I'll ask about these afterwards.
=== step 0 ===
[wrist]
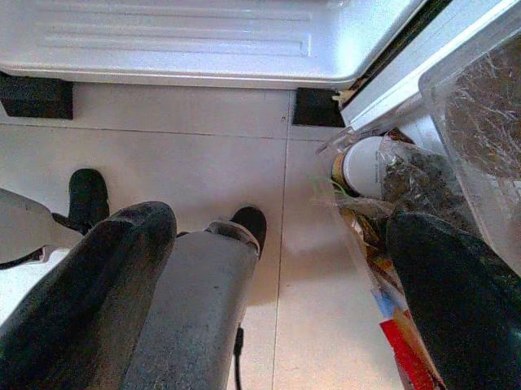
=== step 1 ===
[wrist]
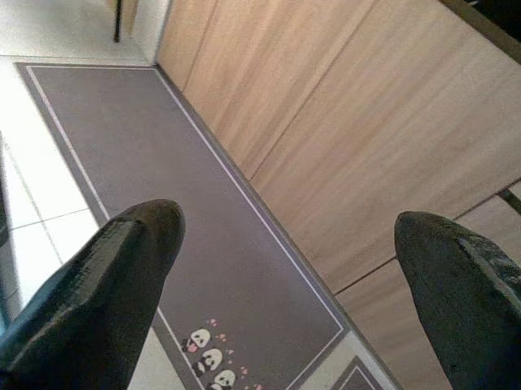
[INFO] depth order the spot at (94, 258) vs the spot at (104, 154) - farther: The spot at (104, 154)
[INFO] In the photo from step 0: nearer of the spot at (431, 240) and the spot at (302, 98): The spot at (431, 240)
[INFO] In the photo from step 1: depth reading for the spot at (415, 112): 26.9in
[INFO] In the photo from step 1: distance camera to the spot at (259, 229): 43.1in
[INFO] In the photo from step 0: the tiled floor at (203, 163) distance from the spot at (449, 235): 22.8in
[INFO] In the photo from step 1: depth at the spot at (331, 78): 31.9in
